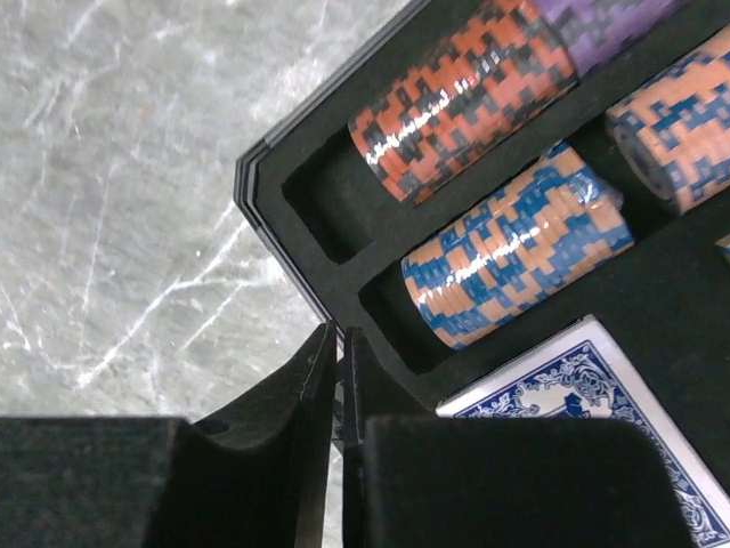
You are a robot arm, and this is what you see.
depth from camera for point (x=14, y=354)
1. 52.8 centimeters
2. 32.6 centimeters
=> 2
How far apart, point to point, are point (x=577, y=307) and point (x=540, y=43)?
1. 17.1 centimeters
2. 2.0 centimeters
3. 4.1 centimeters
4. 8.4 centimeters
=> 4
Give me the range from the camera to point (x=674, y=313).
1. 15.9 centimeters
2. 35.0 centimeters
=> 1
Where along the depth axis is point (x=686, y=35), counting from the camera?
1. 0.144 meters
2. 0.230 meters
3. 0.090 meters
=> 1
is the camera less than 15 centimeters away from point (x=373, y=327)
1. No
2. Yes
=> 1
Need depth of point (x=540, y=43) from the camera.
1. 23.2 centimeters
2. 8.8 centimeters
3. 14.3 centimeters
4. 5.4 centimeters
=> 3
